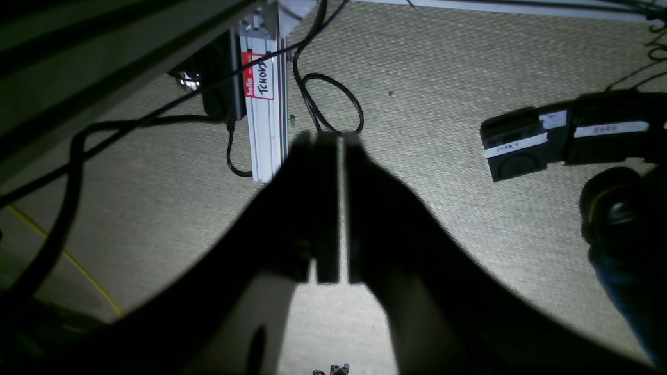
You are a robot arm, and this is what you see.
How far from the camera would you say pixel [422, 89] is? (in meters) approx. 0.760 meters
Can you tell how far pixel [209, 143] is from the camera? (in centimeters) approx. 96.4 centimeters
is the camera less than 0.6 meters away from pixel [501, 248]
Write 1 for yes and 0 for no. 0
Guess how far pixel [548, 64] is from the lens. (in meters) approx. 0.697 meters
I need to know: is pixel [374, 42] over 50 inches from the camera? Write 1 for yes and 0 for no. 0
